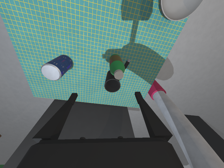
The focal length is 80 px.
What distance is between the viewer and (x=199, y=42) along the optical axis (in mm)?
1001

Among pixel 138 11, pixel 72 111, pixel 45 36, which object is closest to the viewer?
pixel 138 11

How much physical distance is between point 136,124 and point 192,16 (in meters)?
1.921

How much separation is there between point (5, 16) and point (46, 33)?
133mm

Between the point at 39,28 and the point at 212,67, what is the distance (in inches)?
75.94

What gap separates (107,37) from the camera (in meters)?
0.346

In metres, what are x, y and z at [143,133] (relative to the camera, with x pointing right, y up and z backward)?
(0.807, -1.252, -2.127)

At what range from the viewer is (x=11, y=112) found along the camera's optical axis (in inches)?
60.04

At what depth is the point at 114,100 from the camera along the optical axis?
0.544 metres

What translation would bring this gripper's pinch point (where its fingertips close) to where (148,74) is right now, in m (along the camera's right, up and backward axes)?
(0.207, 0.067, -0.299)

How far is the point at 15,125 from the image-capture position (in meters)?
1.726

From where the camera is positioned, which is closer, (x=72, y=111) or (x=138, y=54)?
(x=138, y=54)

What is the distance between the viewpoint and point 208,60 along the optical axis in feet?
3.704

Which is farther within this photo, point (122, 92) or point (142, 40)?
point (122, 92)

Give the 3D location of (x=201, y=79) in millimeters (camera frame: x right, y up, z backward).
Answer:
(1398, 63, -1301)

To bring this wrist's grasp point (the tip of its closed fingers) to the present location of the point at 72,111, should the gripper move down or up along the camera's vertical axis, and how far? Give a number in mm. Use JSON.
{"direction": "down", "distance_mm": 211}

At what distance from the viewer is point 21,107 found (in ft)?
4.787

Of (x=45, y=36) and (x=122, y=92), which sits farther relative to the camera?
(x=122, y=92)

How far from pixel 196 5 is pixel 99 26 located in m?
0.327

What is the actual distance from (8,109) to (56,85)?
1.866m

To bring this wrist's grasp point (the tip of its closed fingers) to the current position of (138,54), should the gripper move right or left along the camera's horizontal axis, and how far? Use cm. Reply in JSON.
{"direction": "right", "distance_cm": 13.5}

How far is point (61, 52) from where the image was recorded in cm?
37.0

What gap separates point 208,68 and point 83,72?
5.604ft

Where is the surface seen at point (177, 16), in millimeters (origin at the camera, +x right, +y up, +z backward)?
(233, 239, -296)

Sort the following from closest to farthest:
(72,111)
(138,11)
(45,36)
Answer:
1. (138,11)
2. (45,36)
3. (72,111)

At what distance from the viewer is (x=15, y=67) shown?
3.527ft

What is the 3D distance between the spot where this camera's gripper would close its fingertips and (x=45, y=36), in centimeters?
38.0
